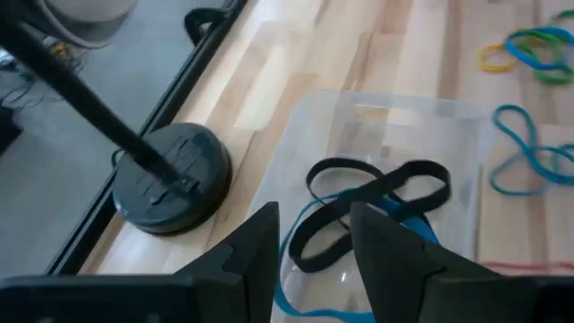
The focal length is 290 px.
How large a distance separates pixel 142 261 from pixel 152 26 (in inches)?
101.66

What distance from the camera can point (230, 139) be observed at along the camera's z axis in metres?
0.346

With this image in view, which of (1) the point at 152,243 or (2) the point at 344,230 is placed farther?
(1) the point at 152,243

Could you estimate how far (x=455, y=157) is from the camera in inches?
10.42

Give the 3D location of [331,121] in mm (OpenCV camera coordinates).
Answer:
(46, -47, 322)

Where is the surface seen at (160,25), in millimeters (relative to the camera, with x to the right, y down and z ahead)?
(-1046, -1122, 2329)

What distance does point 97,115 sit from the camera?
0.837 feet

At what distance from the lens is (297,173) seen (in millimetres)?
298

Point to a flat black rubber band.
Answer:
[363, 192]

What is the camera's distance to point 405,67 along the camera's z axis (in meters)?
0.335

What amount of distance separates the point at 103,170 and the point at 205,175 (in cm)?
166.1

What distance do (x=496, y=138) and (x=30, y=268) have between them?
1925mm

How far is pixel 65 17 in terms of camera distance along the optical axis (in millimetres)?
113

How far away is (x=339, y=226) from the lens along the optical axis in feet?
0.839

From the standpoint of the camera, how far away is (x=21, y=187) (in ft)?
5.688

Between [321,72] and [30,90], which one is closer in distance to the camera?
[321,72]

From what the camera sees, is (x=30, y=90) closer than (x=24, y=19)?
No

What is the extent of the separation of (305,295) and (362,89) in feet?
0.751
